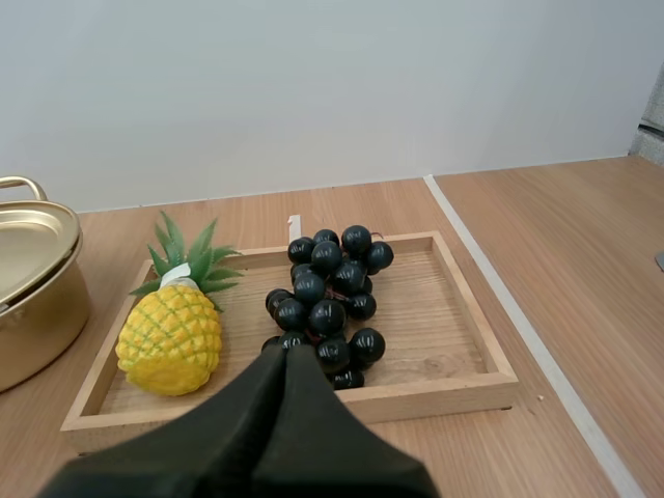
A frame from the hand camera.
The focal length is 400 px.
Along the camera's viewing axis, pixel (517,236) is 38.3 cm out.
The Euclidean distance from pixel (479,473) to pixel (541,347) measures 10.5 cm.
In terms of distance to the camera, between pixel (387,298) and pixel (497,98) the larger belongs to pixel (497,98).
